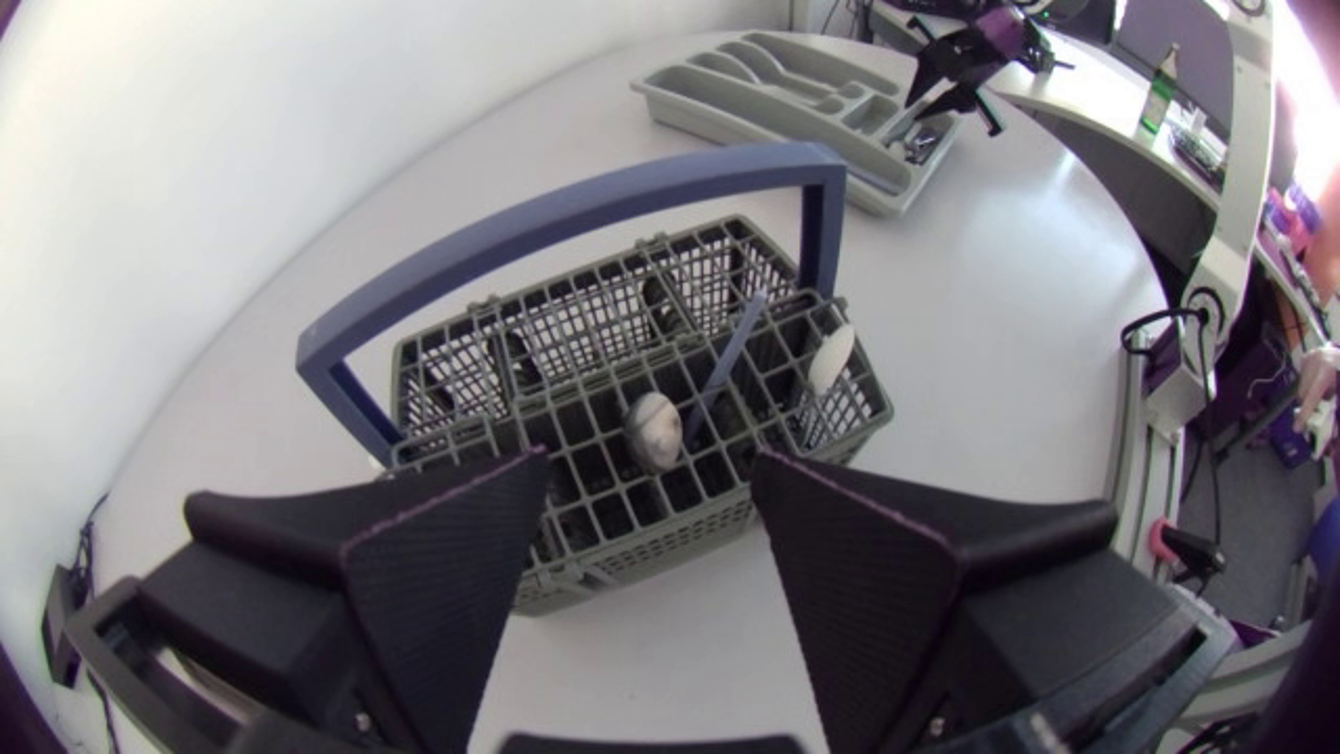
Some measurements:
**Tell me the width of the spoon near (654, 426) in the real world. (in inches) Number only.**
0.9

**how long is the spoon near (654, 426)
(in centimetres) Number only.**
3.1

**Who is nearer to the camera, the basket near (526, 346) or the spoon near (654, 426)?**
spoon

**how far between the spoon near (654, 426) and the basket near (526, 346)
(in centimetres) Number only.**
9.8

